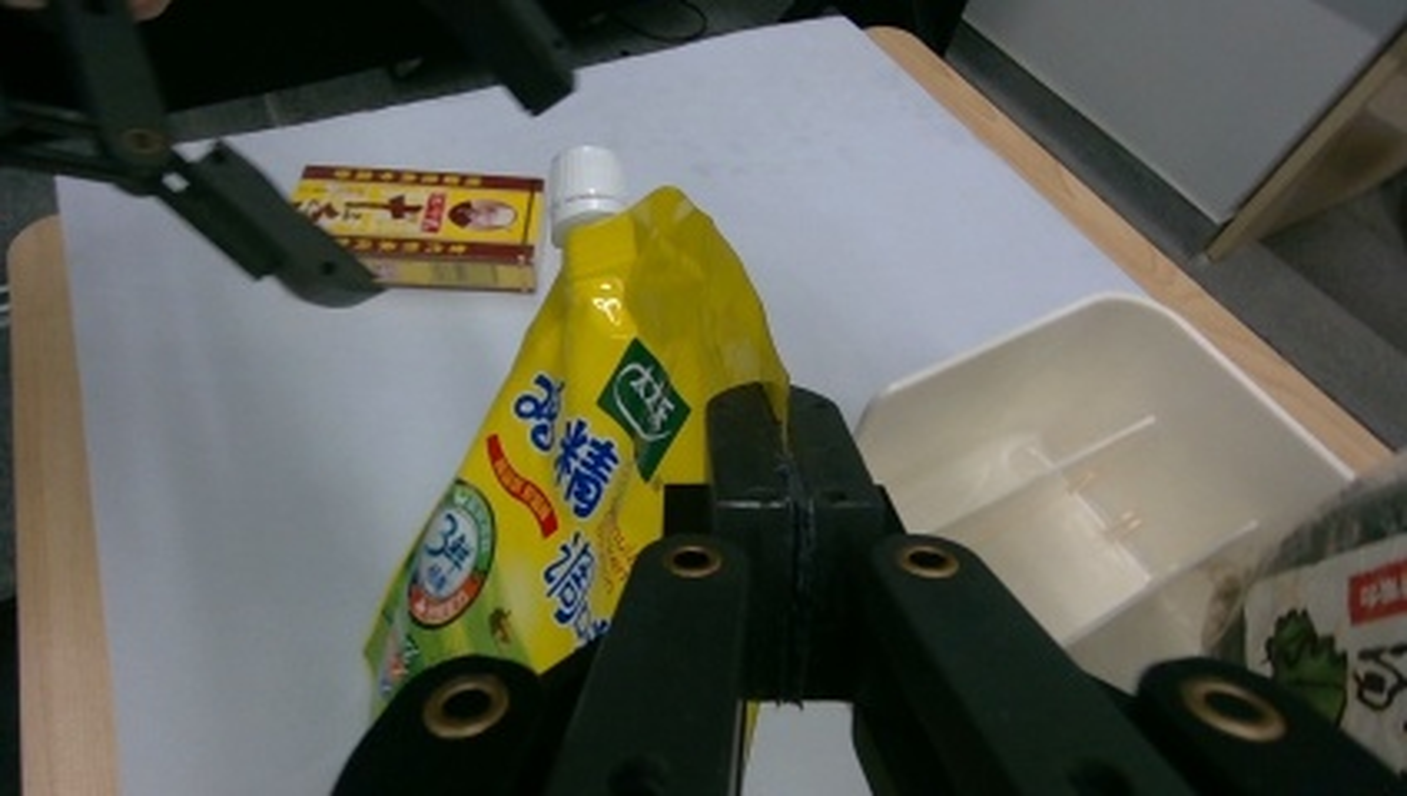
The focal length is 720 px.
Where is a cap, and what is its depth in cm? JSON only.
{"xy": [589, 177], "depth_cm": 17.8}
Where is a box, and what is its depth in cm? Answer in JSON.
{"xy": [436, 227], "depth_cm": 34.5}
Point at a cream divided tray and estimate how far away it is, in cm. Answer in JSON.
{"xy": [1086, 452], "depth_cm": 25.2}
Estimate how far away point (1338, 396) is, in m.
1.171
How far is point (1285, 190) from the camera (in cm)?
120.8
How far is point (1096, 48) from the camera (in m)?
1.345
